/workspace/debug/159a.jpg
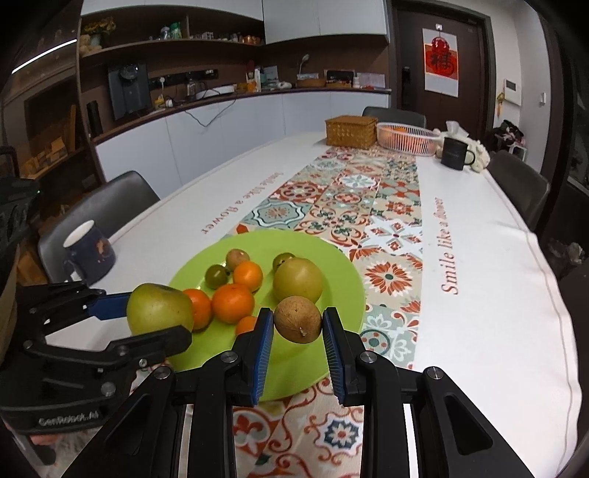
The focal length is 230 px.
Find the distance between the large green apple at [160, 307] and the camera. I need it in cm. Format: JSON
{"estimate_cm": 11.9}

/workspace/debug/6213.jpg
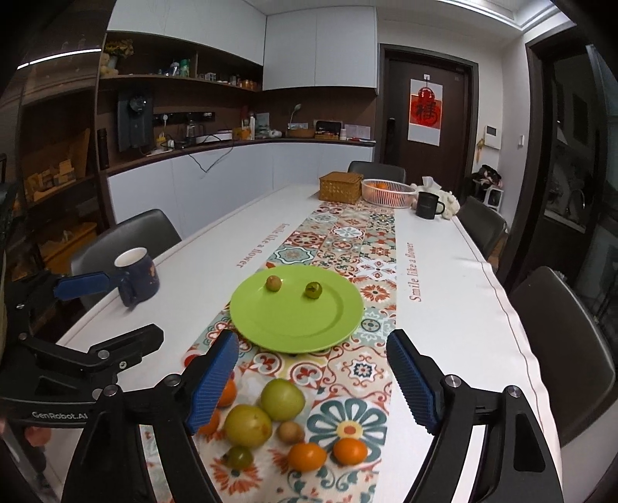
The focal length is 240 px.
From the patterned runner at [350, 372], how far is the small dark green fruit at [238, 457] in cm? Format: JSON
{"estimate_cm": 17.9}

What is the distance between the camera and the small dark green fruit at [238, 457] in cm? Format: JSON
{"estimate_cm": 16.6}

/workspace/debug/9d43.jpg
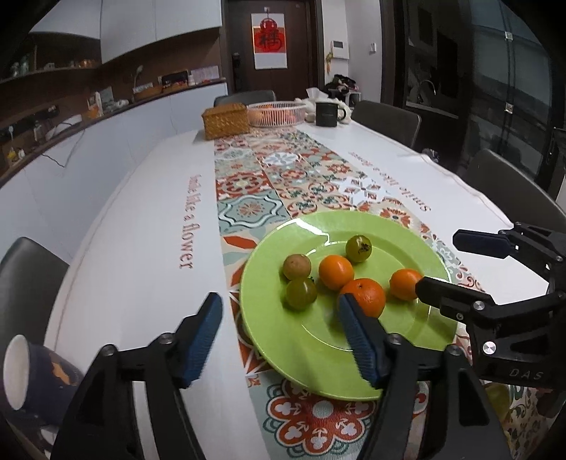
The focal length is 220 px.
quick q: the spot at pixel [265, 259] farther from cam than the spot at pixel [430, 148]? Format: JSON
{"estimate": false}

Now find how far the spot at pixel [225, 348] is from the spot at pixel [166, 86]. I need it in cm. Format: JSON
{"estimate_cm": 196.5}

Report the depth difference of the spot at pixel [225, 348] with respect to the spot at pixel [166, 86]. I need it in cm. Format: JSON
{"estimate_cm": -110.5}

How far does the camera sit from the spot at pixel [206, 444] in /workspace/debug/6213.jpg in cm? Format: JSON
{"estimate_cm": 18.8}

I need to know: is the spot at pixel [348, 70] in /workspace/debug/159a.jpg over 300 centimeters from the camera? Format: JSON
{"estimate": false}

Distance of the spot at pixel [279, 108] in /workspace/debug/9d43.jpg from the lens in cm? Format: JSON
{"estimate_cm": 68.5}

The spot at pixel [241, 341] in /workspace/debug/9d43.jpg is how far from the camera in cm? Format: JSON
{"estimate_cm": 17.3}

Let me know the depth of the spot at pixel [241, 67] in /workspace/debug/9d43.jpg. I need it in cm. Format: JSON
{"estimate_cm": 159.0}

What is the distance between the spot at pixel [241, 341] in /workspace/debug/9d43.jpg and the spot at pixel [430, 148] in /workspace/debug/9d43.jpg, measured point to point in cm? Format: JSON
{"estimate_cm": 260.8}

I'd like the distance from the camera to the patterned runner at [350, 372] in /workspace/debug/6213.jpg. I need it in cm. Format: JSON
{"estimate_cm": 29.1}

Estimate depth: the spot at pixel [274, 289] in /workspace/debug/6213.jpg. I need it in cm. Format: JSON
{"estimate_cm": 42.0}

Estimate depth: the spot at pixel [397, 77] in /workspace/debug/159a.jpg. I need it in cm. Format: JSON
{"estimate_cm": 136.5}

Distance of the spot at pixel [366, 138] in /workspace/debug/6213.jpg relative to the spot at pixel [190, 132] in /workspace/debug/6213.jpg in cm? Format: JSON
{"estimate_cm": 149.8}

